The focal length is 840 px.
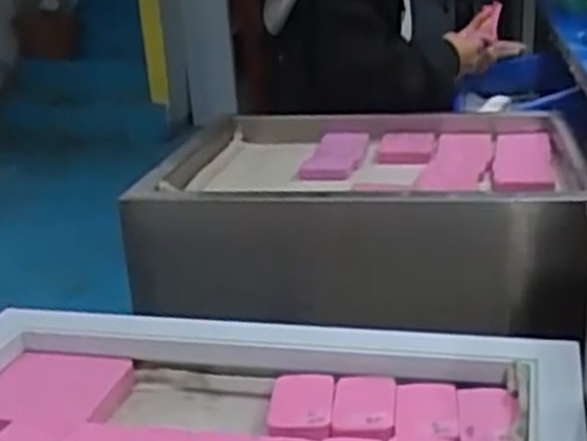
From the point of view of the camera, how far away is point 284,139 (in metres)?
1.22

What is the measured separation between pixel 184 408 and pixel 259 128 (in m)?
0.59

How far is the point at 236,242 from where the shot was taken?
2.958 ft

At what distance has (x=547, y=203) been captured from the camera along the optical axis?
31.62 inches

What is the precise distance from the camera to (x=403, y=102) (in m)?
1.27

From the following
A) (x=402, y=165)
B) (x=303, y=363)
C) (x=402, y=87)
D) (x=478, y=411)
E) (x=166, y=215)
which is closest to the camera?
(x=478, y=411)

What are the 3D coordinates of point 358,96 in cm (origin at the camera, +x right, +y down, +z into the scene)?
(10.2, -19.4, 130.5)

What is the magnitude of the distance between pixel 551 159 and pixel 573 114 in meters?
0.11

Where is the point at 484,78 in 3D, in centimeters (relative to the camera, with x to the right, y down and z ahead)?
(34.1, -25.5, 147.1)

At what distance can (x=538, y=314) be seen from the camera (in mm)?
844

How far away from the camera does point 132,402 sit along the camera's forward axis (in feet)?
2.31

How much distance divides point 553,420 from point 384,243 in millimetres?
329

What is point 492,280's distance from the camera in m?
0.85

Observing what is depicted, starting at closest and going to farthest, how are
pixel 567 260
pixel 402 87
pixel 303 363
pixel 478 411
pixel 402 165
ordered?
pixel 478 411, pixel 303 363, pixel 567 260, pixel 402 165, pixel 402 87

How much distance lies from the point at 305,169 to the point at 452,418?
20.84 inches

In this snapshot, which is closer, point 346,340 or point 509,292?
point 346,340

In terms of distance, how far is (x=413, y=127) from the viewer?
1.16 m

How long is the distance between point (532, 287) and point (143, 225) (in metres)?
0.42

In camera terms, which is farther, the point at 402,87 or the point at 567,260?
the point at 402,87

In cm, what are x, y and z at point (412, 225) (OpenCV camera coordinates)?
(12.1, 0.5, 84.2)

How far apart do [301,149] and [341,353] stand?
57.4cm

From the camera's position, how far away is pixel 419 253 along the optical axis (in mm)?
856

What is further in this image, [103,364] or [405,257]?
[405,257]
